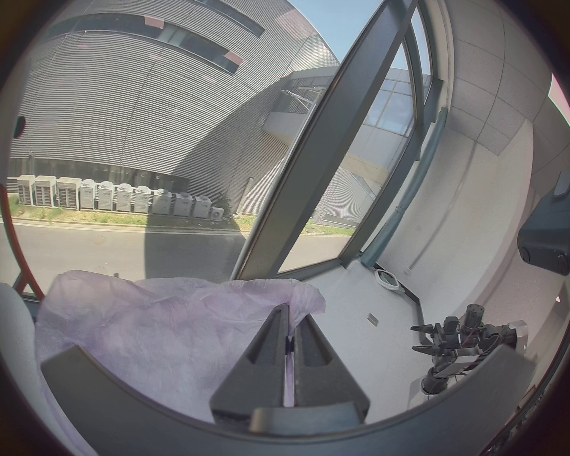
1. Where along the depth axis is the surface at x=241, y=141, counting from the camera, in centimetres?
about 43.1 cm
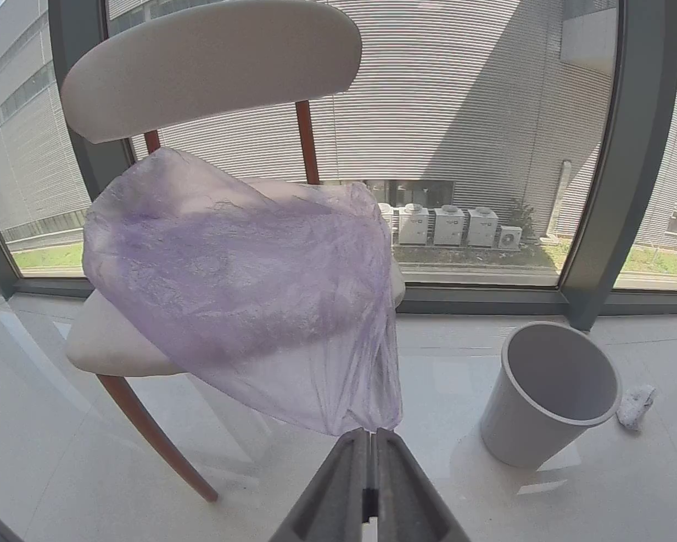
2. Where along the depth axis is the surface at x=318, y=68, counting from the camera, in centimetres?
about 39.4 cm
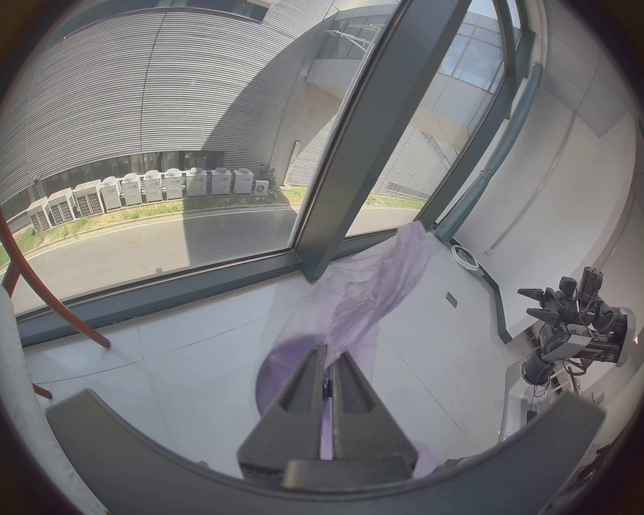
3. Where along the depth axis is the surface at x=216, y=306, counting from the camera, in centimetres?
about 49.9 cm
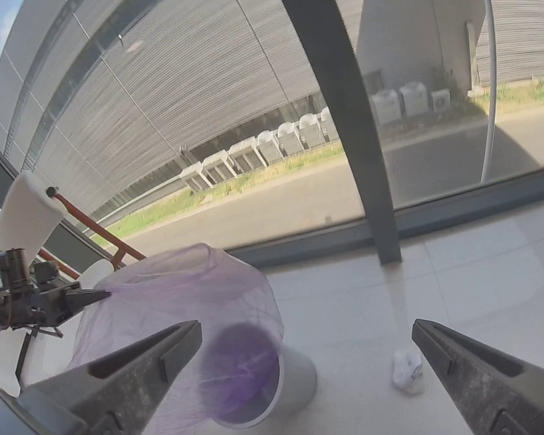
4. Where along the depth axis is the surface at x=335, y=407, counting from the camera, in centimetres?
about 44.2 cm
